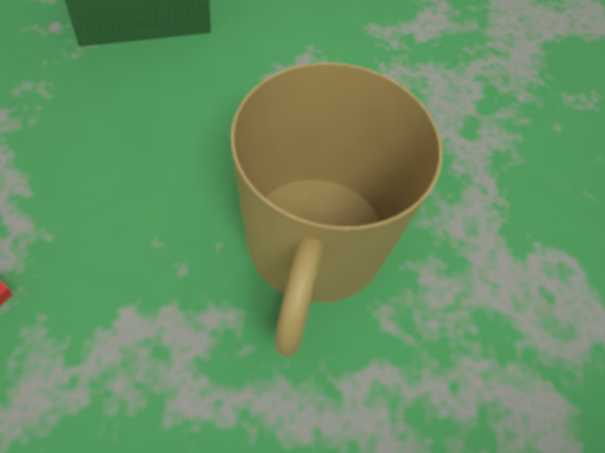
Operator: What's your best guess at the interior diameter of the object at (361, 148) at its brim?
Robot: 8.4cm
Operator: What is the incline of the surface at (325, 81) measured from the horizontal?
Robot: 85°
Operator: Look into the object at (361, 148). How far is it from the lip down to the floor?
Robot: 8.0cm
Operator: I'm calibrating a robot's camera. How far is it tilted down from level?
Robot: 59°
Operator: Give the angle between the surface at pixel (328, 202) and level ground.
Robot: 0°
